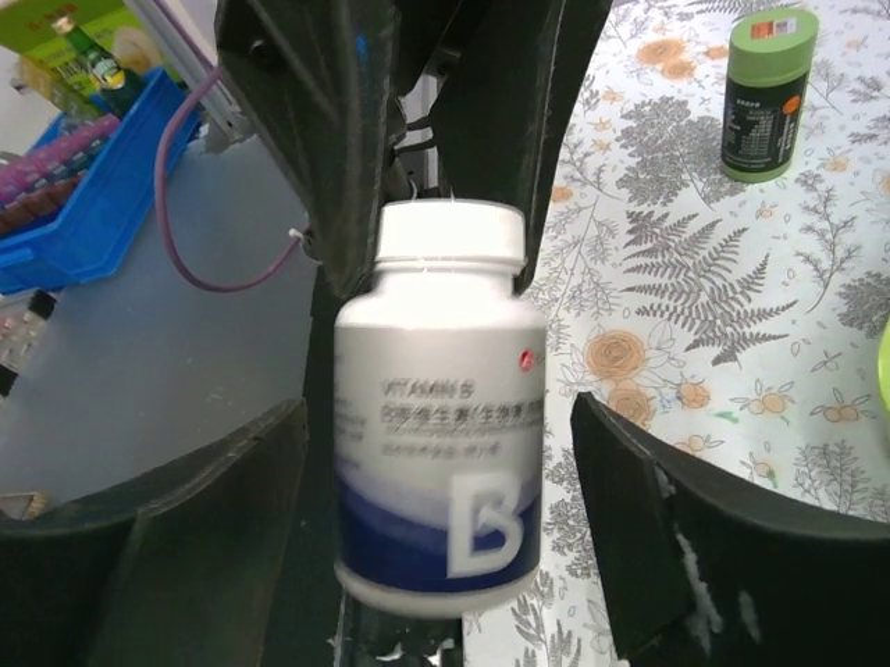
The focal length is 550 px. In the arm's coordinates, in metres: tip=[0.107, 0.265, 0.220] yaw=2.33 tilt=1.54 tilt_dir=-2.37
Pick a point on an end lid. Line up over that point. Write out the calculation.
End lid: pixel (467, 229)
Spot straight below the gripper: (440, 409)
Error right in the picture ≈ 0.024 m
Error up in the picture ≈ 0.012 m
Picture right, in the arm's axes = (cos(yaw), sin(yaw)) = (cos(2.33), sin(2.33)) = (-0.688, 0.725)
Picture up, in the arm's axes = (-sin(yaw), cos(yaw)) = (-0.725, -0.688)
Move = error right × picture right + error up × picture up = 0.024 × (-0.688, 0.725) + 0.012 × (-0.725, -0.688) = (-0.025, 0.009) m
Goal = tip + move = (0.107, 0.265) + (-0.025, 0.009) = (0.082, 0.274) m
Length of the move = √((-0.025)² + 0.009²) = 0.027 m
Lined up before the move (within 0.02 m)? 0.027 ≥ 0.02, so no
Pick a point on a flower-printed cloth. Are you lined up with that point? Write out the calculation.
Flower-printed cloth: pixel (718, 306)
Spot straight below the gripper: (440, 409)
Error right in the picture ≈ 0.126 m
Error up in the picture ≈ 0.169 m
Picture right, in the arm's axes = (cos(yaw), sin(yaw)) = (cos(2.33), sin(2.33)) = (-0.688, 0.725)
Picture up, in the arm's axes = (-sin(yaw), cos(yaw)) = (-0.725, -0.688)
Move = error right × picture right + error up × picture up = 0.126 × (-0.688, 0.725) + 0.169 × (-0.725, -0.688) = (-0.209, -0.025) m
Goal = tip + move = (0.107, 0.265) + (-0.209, -0.025) = (-0.102, 0.240) m
Length of the move = √((-0.209)² + (-0.025)²) = 0.210 m
Lined up (within 0.02 m)? 0.210 ≥ 0.02, so no
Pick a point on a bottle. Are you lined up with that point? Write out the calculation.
Bottle: pixel (440, 353)
Spot straight below the gripper: (440, 409)
Error right in the picture ≈ 0.014 m
Error up in the picture ≈ -0.012 m, ignoring height (the point only appears above the landing spot because of the viewpoint)
Picture right, in the arm's axes = (cos(yaw), sin(yaw)) = (cos(2.33), sin(2.33)) = (-0.688, 0.725)
Picture up, in the arm's axes = (-sin(yaw), cos(yaw)) = (-0.725, -0.688)
Move = error right × picture right + error up × picture up = 0.014 × (-0.688, 0.725) + (-0.012) × (-0.725, -0.688) = (-0.001, 0.018) m
Goal = tip + move = (0.107, 0.265) + (-0.001, 0.018) = (0.106, 0.283) m
Length of the move = √((-0.001)² + 0.018²) = 0.018 m
Lined up (within 0.02 m)? 0.018 < 0.02, so yes
